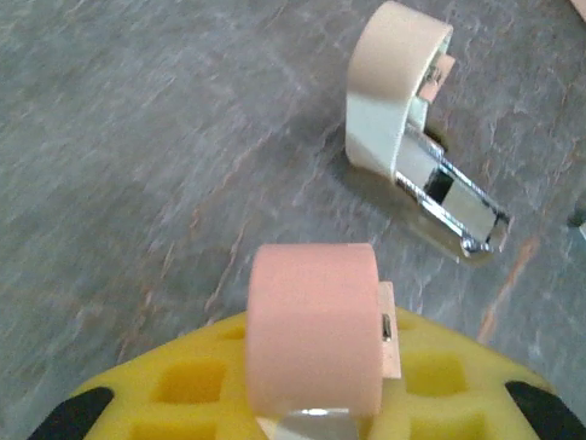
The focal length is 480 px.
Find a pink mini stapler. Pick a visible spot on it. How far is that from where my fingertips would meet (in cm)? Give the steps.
Where the fingertips would meet: pixel (320, 329), depth ≈ 9.4 cm
Pink mini stapler: pixel (311, 316), depth ≈ 5.7 cm
Ahead = object depth - fingertip depth = 5.7 - 9.4 = -3.7 cm
Right of the fingertips ≈ -0.2 cm
Down from the fingertips ≈ -1.5 cm
Straight-line distance = √(ahead² + right² + down²) = √((-3.7)² + (-0.2)² + (-1.5)²) = 4.0 cm
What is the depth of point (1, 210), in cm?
12.7
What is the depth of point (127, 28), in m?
0.144
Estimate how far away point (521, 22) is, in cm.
20.1
